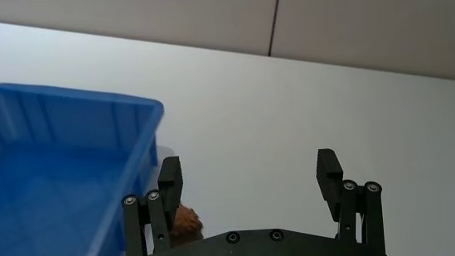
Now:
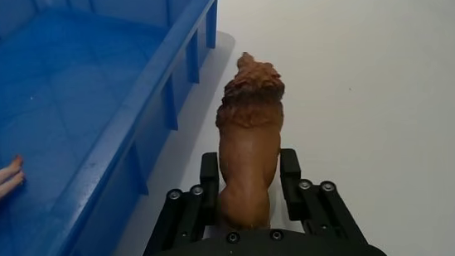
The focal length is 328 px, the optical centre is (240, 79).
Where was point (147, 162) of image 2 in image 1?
out of view
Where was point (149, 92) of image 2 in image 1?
[101, 246]
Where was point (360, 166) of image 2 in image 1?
out of view
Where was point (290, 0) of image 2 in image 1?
[221, 105]
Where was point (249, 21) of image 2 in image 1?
[187, 131]
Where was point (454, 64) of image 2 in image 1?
[349, 153]
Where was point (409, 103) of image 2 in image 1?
[311, 195]
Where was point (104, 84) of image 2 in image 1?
[67, 214]
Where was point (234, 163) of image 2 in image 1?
out of view
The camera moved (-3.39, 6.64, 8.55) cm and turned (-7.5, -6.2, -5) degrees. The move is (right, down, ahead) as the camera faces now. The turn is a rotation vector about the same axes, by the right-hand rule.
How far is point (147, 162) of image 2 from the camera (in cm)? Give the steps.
Match in image 1: out of view, so can't triangulate
Estimated depth ≈ 18.0 cm
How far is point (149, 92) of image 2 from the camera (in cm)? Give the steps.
Match in image 1: (101, 246)
Lens distortion: small
With the camera's turn undone = (101, 246) rotated by (7.5, 6.2, 5) degrees = (136, 180)
Parallax in y = 180 - 92 = 88 px
Pixels from centre = 180 - 79 = 101 px
Depth = (focal length · move down - pixels from centre · move ahead) / parallax = (328 · 6.64 - 101 · 8.55) / 88 = (2177.92 - 863.55) / 88 = 1314.37 / 88 = 14.9 cm
